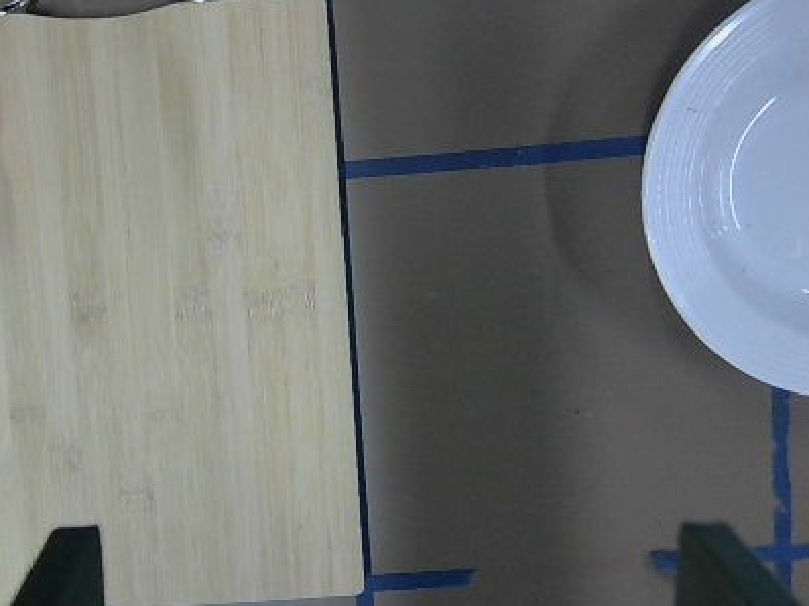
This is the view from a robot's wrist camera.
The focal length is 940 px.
which vertical way in the frame should the gripper move to line up with the white plate at pixel column 797, row 182? Answer: Up.
Quick check: is the white plate at pixel column 797, row 182 to the left of the end effector? Answer: No.
If the gripper moves 52 centimetres straight forward, do its fingertips overshoot the position level with the white plate at pixel column 797, row 182? Answer: Yes.
